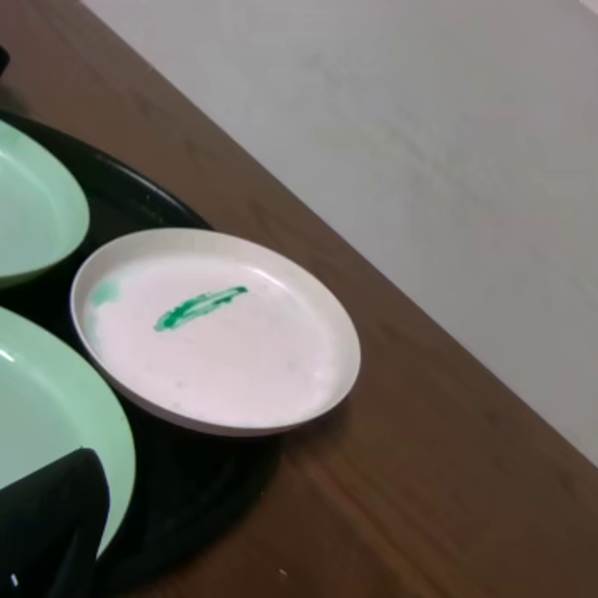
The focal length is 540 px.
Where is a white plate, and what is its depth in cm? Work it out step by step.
Pixel: (218, 333)
Edges: (74, 286), (355, 380)
Apparent span = √((355 - 74)² + (380 - 286)²) = 296 px
Actual span ≈ 18.7 cm
Depth = focal length · actual span / apparent span = 540 · 18.7 / 296 = 34.1 cm
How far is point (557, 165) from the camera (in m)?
0.55
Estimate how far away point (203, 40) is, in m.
0.68
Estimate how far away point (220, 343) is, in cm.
36.0
